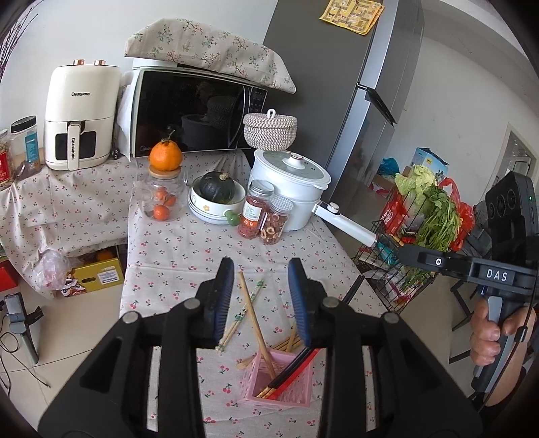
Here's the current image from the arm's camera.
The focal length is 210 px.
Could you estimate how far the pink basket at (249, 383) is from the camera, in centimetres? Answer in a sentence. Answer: From the viewpoint of this photo, the pink basket at (249, 383) is 17.4 cm away.
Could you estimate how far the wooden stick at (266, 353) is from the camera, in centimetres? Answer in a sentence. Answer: From the viewpoint of this photo, the wooden stick at (266, 353) is 21.1 cm away.
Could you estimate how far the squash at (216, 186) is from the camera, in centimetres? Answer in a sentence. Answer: From the viewpoint of this photo, the squash at (216, 186) is 52.0 cm away.
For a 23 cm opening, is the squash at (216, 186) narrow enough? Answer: Yes
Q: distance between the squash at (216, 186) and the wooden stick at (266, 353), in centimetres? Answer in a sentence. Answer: Measured in 3D, the distance from the squash at (216, 186) to the wooden stick at (266, 353) is 40.9 cm.
